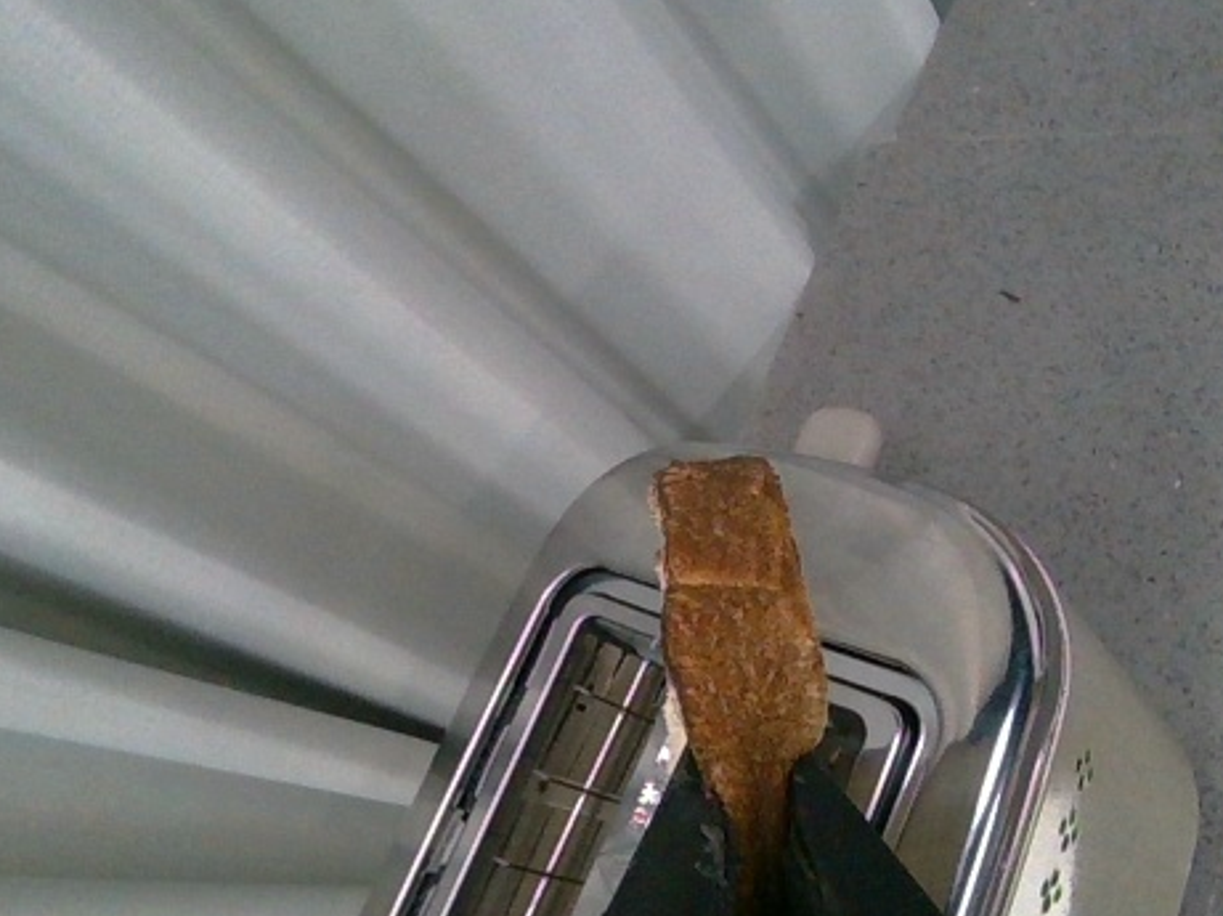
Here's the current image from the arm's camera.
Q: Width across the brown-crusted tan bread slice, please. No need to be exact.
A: roughly 14mm
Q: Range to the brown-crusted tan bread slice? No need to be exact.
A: roughly 97mm
